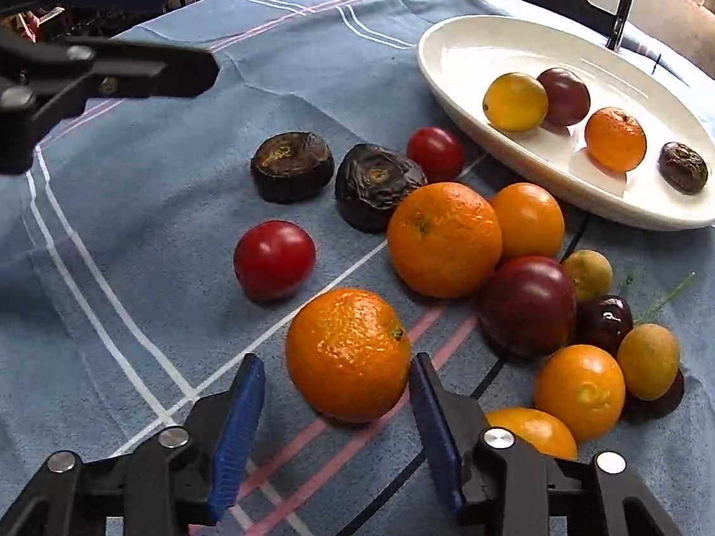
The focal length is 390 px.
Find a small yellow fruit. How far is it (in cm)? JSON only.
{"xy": [514, 99], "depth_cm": 19.6}
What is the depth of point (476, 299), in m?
0.159
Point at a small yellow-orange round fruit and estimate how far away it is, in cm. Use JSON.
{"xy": [543, 430], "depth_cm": 9.4}
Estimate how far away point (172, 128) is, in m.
0.232
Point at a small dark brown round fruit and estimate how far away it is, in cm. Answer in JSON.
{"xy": [567, 94], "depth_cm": 19.9}
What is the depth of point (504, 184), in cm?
20.1
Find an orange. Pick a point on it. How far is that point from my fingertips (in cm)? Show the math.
Where the fingertips would meet: at (341, 373), depth ≈ 12.9 cm
Orange: at (443, 231), depth ≈ 13.6 cm
Forward = object depth − fingertip depth = 13.6 − 12.9 = 0.7 cm
Right of the fingertips ≈ 3.6 cm
Down from the fingertips ≈ -4.8 cm
Straight-line distance = √(forward² + right² + down²) = √(0.7² + 3.6² + (-4.8)²) = 6.0 cm
